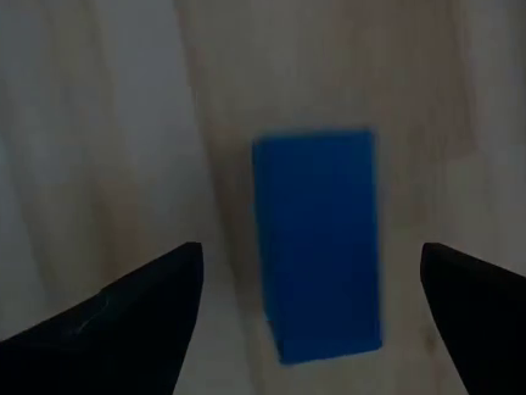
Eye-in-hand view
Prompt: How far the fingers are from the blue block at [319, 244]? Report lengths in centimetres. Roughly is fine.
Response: approx. 2 cm

